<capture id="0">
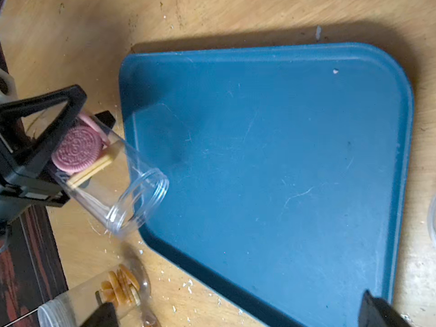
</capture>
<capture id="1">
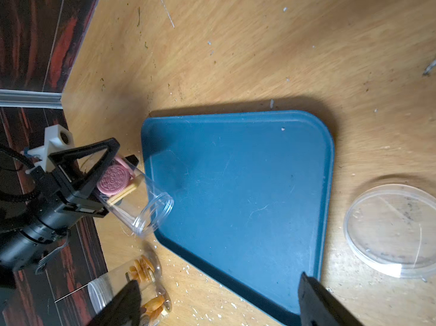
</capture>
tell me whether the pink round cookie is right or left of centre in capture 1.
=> left
